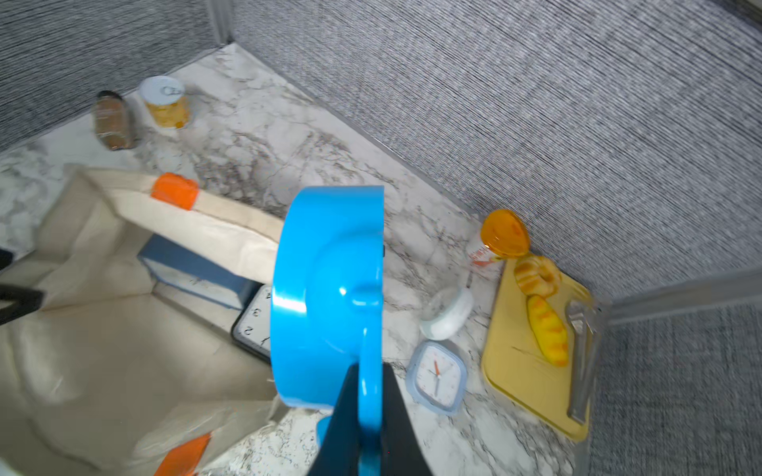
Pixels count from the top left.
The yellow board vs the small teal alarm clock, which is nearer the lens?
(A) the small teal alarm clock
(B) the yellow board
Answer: (A)
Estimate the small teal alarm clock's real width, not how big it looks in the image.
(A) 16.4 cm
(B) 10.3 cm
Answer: (B)
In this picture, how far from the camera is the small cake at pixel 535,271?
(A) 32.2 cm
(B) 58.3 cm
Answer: (B)
